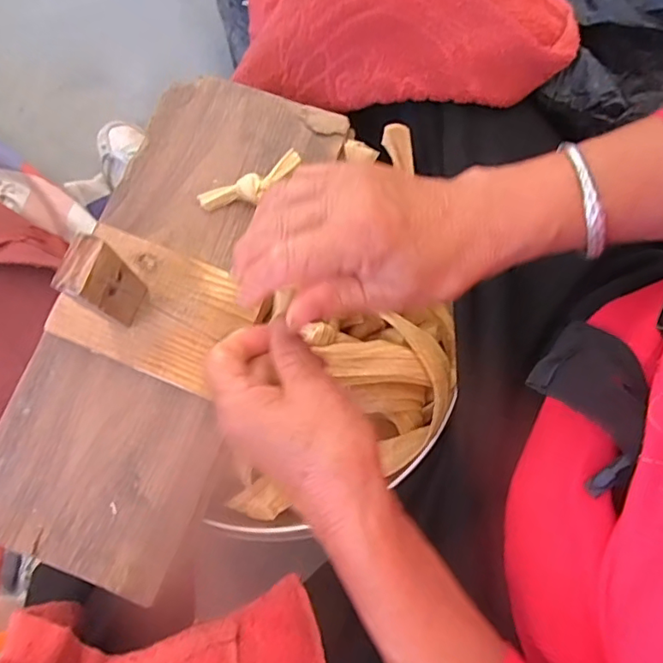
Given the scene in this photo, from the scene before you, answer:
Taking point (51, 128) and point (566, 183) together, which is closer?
point (566, 183)

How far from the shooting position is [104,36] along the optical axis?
864mm

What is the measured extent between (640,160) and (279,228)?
201 mm

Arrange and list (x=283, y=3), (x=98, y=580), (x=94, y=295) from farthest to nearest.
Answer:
1. (x=283, y=3)
2. (x=98, y=580)
3. (x=94, y=295)

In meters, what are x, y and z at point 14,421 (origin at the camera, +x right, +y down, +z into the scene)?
(-0.231, 0.066, 0.399)

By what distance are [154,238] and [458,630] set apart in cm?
33.7

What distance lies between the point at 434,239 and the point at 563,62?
244 millimetres

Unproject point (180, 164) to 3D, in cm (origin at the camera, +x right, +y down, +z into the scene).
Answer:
(-12.1, -13.5, 43.9)

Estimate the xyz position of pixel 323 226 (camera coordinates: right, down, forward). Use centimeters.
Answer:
(-0.4, -5.1, 26.3)

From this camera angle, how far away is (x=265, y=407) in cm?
27.4

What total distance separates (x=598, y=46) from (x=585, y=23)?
0.03 m

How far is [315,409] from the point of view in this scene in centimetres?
27.0

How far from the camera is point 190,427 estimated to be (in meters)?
0.39

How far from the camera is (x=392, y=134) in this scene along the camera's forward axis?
1.320 feet

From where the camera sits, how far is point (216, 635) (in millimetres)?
319

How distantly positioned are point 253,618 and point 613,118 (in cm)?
44.2

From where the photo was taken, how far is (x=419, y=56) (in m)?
0.41

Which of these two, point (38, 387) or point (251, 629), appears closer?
point (251, 629)

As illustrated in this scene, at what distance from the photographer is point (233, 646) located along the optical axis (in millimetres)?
316

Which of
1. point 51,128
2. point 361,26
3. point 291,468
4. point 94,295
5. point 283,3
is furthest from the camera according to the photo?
point 51,128

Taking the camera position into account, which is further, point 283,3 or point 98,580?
point 283,3

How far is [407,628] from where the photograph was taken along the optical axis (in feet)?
0.83

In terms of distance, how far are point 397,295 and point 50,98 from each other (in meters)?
0.81
